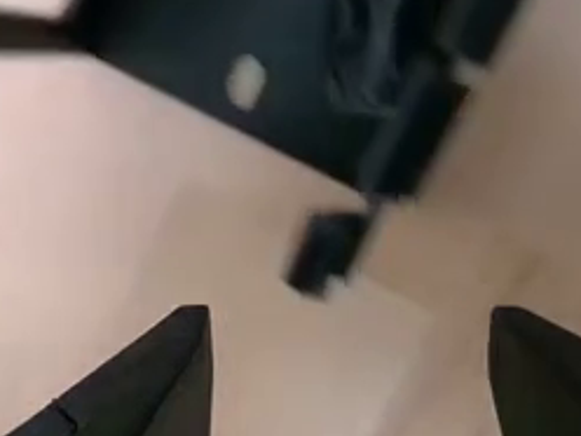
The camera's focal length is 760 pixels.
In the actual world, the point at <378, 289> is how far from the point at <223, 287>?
Straight line: 25 mm.
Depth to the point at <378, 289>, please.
I'd estimate 121 mm.
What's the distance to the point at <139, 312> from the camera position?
That's 127 mm.
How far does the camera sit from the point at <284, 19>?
I'd say 114 mm.
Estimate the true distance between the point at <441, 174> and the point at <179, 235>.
approx 43 mm
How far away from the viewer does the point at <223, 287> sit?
It's roughly 124 mm from the lens.
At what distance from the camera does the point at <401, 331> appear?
Roughly 121 mm from the viewpoint.
